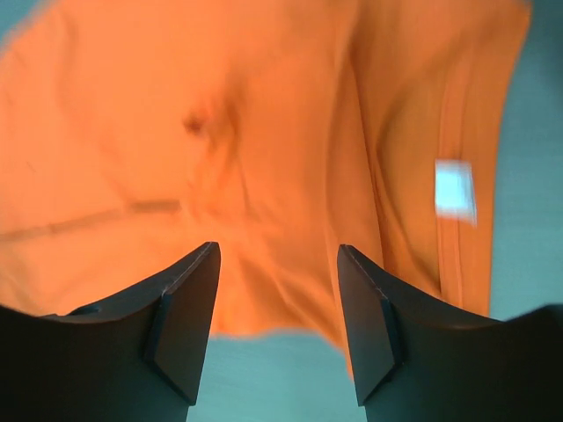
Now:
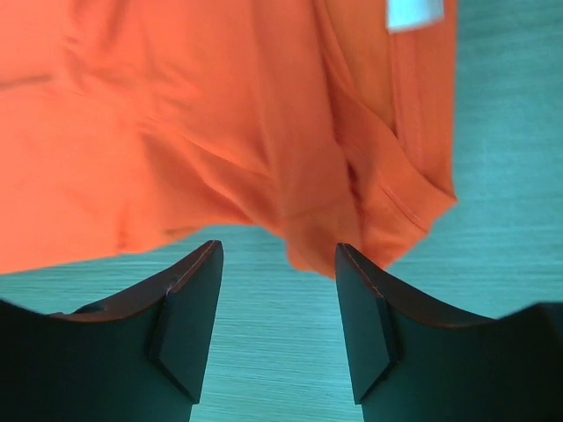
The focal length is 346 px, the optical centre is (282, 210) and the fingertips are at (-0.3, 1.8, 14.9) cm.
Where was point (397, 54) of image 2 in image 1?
[443, 233]
